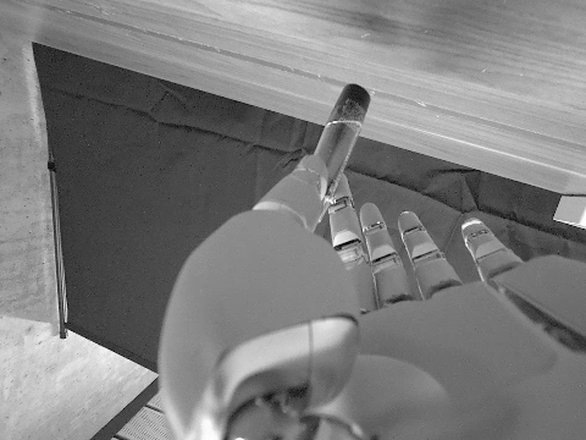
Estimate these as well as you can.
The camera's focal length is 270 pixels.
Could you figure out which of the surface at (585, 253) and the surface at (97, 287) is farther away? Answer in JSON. {"answer": "surface at (97, 287)"}
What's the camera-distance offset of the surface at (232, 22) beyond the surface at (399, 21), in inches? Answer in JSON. {"answer_in": 3.2}
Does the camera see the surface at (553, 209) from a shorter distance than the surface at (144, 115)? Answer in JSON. {"answer": true}
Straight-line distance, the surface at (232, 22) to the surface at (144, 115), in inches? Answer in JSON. {"answer_in": 24.5}
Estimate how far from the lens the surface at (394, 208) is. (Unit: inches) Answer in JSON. {"answer_in": 24.3}
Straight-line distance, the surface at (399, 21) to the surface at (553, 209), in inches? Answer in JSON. {"answer_in": 24.4}
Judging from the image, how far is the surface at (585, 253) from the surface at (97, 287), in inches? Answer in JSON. {"answer_in": 54.2}
